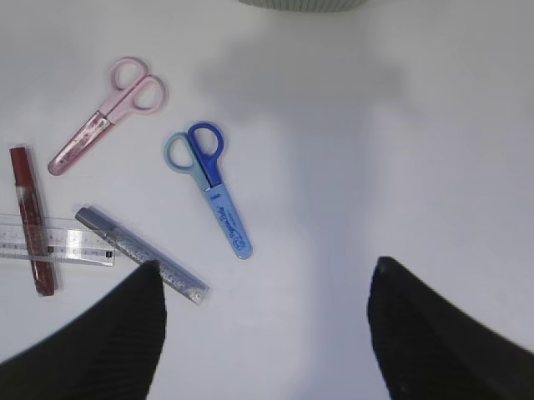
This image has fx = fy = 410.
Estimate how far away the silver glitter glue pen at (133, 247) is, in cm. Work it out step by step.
Real span ≈ 13.0 cm
Edges: (80, 210), (204, 296)
Span in the image = √((204 - 80)² + (296 - 210)²) = 151 px
Distance = focal length × real span / span in the image = 410 × 13.0 / 151 = 35.3 cm
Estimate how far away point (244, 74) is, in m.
0.353
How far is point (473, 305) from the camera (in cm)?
35.3
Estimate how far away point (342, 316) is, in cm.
35.7
